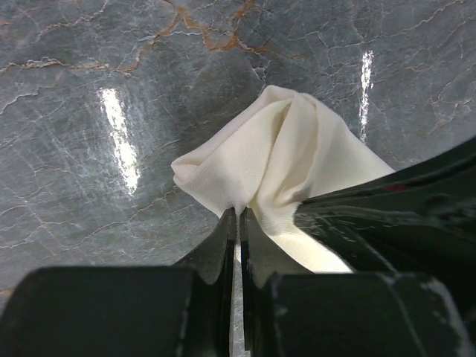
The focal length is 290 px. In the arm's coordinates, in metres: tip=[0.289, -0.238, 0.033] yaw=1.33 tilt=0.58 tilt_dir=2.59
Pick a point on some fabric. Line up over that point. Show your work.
Fabric: pixel (288, 152)
Where the gripper would land: (231, 199)
Offset right in the image ≈ 0.025 m
Offset up in the image ≈ 0.033 m
Image right, in the arm's axes = (cos(yaw), sin(yaw)) = (cos(1.33), sin(1.33)) = (0.238, 0.971)
Image up, in the arm's axes = (-sin(yaw), cos(yaw)) = (-0.971, 0.238)
Move = offset right × image right + offset up × image up = 0.025 × (0.238, 0.971) + 0.033 × (-0.971, 0.238) = (-0.026, 0.032) m
Goal = tip + move = (0.289, -0.238) + (-0.026, 0.032) = (0.263, -0.206) m
Length of the move = √((-0.026)² + 0.032²) = 0.041 m
Already lined up (within 0.02 m)? 0.041 ≥ 0.02, so no
